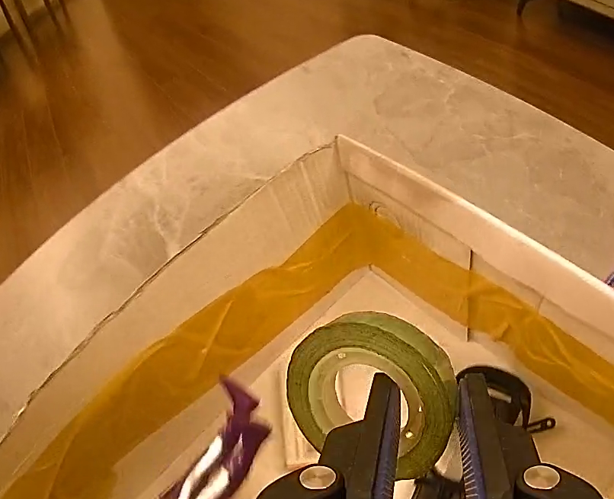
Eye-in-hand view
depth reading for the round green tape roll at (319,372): 12.3 cm
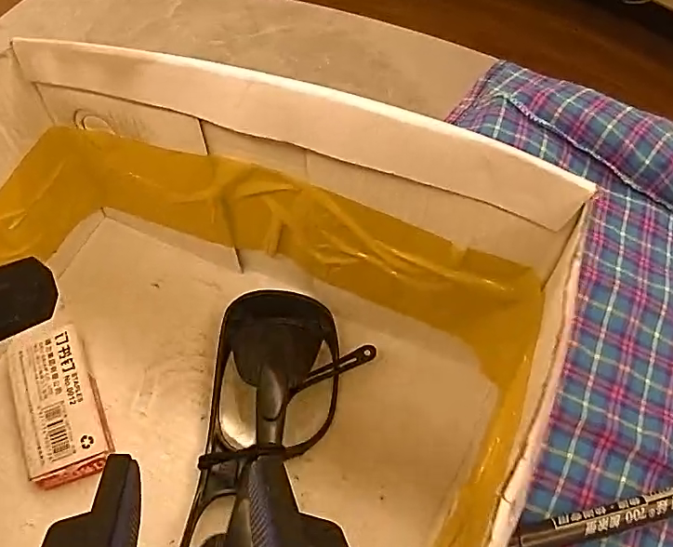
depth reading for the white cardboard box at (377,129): 15.9 cm
